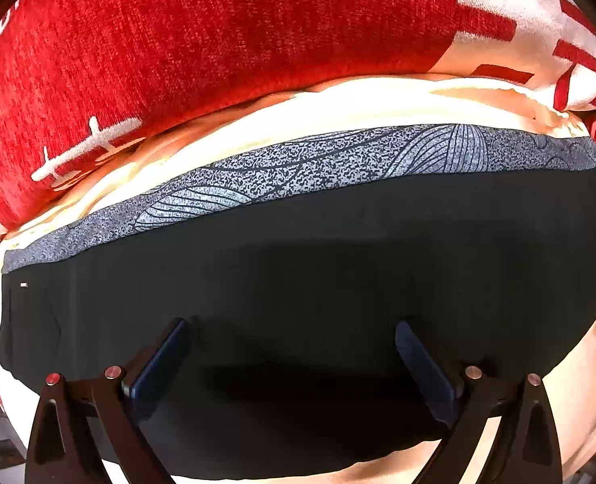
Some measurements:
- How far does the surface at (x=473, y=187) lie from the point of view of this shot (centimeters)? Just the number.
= 11.5
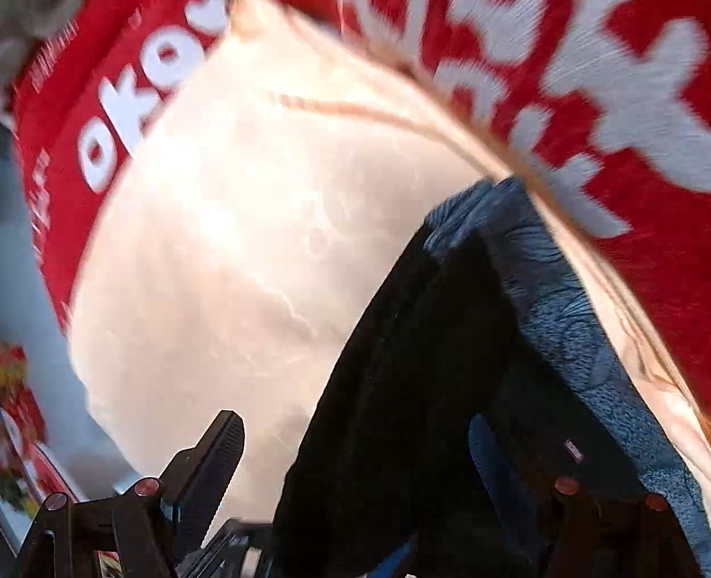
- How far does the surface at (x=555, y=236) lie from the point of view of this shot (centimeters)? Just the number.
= 14.7
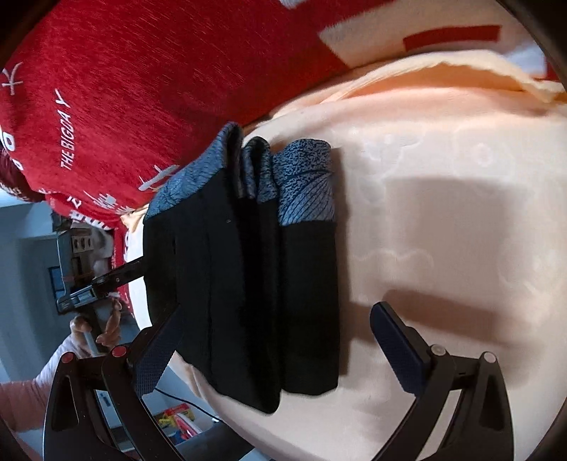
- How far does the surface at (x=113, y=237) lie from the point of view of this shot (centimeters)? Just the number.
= 109.5
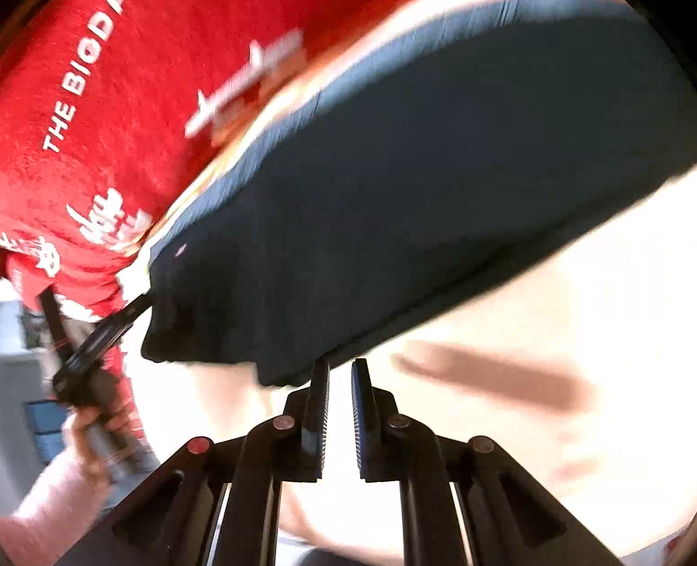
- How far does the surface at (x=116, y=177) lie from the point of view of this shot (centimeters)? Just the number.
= 28.4
